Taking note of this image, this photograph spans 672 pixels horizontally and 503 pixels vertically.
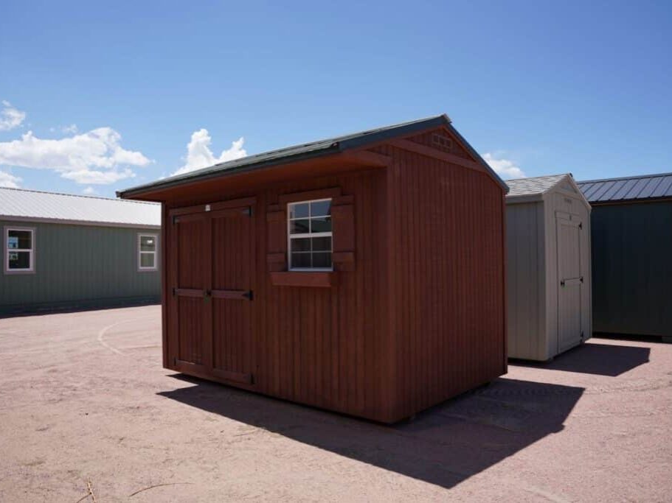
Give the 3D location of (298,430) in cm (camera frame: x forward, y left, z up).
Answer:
(507, 36, -170)

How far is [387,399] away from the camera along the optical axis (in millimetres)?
5030

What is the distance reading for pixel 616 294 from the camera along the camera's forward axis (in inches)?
434

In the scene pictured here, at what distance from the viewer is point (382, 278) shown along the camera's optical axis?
5.11m

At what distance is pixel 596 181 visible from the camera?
12.0 metres

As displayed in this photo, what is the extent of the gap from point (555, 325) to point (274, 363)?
4856 mm

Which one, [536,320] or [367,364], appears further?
[536,320]

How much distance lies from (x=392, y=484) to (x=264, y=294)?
3.00 meters

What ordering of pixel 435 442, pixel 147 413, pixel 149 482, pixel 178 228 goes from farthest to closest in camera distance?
pixel 178 228 → pixel 147 413 → pixel 435 442 → pixel 149 482

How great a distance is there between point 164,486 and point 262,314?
8.79 feet

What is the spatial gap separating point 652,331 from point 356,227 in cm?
828

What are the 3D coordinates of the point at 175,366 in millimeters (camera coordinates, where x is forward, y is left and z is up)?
(7614, 2276, -1636)

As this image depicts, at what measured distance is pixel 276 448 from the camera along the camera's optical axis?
457 cm

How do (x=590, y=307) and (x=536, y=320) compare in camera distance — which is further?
(x=590, y=307)

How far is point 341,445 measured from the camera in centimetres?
464

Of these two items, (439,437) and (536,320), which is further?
(536,320)

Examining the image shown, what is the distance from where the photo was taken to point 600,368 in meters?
7.82

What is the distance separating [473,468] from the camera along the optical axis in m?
4.08

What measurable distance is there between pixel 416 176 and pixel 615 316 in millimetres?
7674

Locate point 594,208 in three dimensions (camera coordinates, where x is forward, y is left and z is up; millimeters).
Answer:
(11255, -5434, 917)

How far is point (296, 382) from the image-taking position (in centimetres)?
588

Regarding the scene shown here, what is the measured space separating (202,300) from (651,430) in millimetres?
5332

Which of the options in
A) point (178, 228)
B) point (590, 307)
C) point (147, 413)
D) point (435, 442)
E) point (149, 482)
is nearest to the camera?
point (149, 482)
